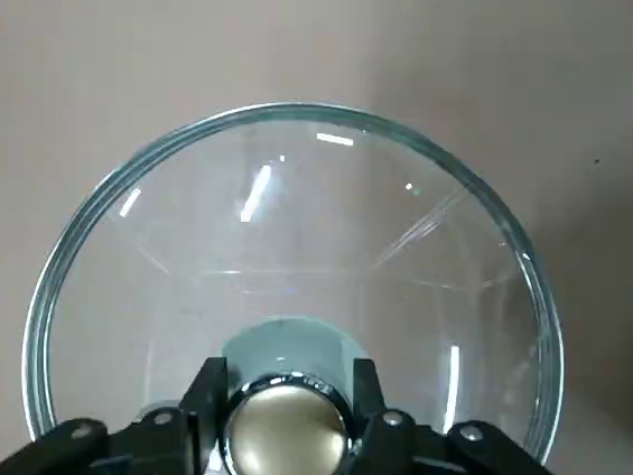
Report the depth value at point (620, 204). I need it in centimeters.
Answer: 34.7 cm
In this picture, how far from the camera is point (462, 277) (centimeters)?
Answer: 35.5 cm
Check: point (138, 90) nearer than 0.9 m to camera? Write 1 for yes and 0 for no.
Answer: 1
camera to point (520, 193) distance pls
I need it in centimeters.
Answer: 35.2 cm
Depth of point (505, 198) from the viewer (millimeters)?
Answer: 354 mm
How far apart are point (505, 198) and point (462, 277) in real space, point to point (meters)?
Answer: 0.073 m
